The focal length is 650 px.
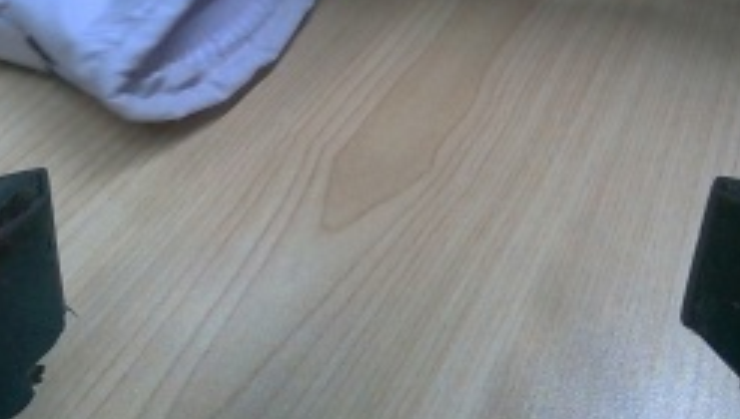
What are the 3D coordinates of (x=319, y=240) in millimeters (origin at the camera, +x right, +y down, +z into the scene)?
(-12, 7, 151)

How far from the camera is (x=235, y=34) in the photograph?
17.8cm

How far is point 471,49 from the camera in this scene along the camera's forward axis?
0.664ft

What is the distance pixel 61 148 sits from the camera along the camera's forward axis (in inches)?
6.39

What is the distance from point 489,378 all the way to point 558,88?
9.7cm

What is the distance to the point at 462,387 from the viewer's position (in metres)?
0.131

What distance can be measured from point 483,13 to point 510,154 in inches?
2.59

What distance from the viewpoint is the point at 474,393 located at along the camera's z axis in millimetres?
130

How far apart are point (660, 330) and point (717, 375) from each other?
1.3 centimetres

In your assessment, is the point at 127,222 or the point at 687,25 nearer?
the point at 127,222

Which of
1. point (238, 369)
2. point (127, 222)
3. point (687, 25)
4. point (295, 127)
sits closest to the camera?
point (238, 369)

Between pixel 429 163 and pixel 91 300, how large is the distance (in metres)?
0.088

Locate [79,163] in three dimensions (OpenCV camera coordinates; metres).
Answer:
(-0.075, -0.012, 0.160)

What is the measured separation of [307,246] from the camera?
5.87 inches

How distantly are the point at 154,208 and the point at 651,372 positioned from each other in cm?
11.4

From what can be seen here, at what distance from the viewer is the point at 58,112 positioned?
0.561 ft

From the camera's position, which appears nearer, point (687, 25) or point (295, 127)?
point (295, 127)

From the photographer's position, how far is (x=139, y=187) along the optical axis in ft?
0.512

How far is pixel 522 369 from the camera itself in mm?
134

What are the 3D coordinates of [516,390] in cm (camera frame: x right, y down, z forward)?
(2.8, 3.5, 13.1)

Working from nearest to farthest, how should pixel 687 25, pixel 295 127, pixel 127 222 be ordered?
pixel 127 222
pixel 295 127
pixel 687 25

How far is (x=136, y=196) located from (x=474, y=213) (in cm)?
8.2
